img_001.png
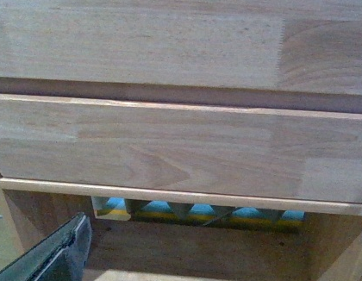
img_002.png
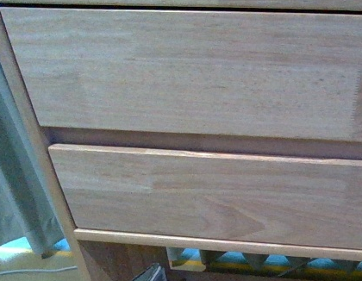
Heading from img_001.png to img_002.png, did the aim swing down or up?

up

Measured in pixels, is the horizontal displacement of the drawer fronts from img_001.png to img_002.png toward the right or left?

right

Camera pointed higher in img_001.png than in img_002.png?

no

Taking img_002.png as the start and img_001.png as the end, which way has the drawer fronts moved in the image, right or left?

left

